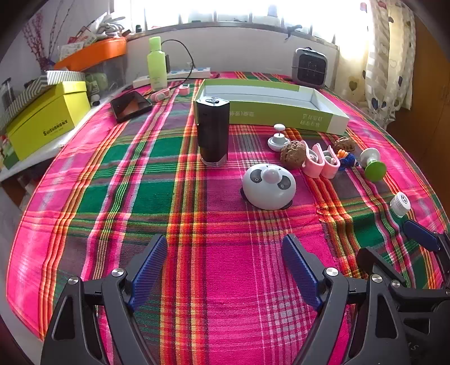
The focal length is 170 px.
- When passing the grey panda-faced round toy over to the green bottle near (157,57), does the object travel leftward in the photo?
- yes
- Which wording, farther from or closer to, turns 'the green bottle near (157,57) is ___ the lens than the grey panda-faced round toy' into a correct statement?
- farther from
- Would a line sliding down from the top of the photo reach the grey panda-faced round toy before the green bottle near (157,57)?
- no
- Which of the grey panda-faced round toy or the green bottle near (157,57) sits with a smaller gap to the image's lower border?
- the grey panda-faced round toy
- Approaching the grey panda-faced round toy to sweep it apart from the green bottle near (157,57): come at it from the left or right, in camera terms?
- left
